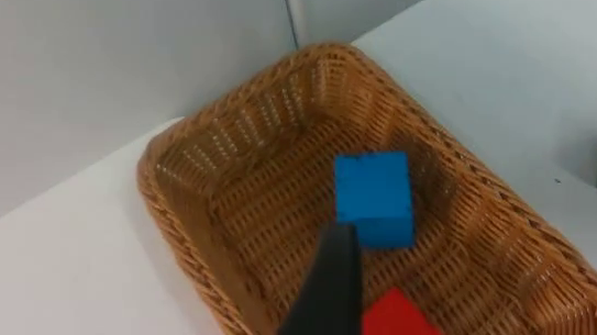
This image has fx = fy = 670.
- What's the depth to the blue cube at pixel (374, 197)?
- 17.6 in
- the blue cube at pixel (374, 197), width
- 2.0 in
- What's the 3D distance the basket at pixel (222, 171) to the blue cube at pixel (374, 197)?
- 5.4 in
- What's the z-distance of the basket at pixel (222, 171) from the camera?
- 20.8 in
